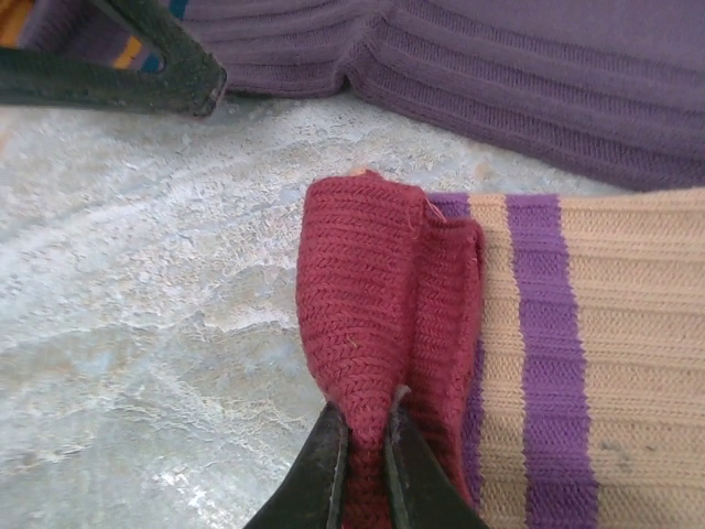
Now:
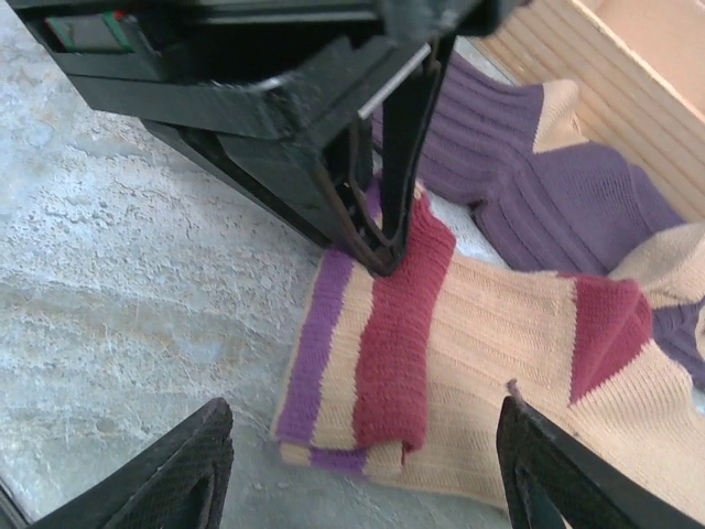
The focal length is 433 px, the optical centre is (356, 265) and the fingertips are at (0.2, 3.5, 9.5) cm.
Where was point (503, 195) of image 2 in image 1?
[377, 50]
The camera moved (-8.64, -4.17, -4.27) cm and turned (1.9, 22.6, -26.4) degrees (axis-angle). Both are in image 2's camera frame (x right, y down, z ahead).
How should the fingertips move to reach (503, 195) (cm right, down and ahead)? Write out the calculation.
Match in image 1: (377, 50)
Lens distortion: small
Corrected for the turn = (377, 50) rotated by (-1.9, -22.6, 26.4) degrees = (301, 57)
Shift in x = 301 − 503 = -202 px
Pixels from centre = 301 − 356 = -55 px
Depth = (focal length × move right − pixels from centre × move ahead) / shift = (433 × (-8.64) − (-55) × (-4.27)) / (-202) = (-3741.12 − 234.85) / (-202) = -3975.97 / (-202) = 19.7 cm
Right of the camera = (x − centre x) × depth / focal length = (503 − 356) × 19.7 / 433 = 6.7 cm
Down from the camera = (y − centre y) × depth / focal length = (195 − 265) × 19.7 / 433 = -3.2 cm
From the fingertips = (right, down, depth) − fingertips = (6.7, -3.2, 19.7) − (0.2, 3.5, 9.5) = (6.5, -6.7, 10.2) cm
Would closing now pinch that exact spot? no
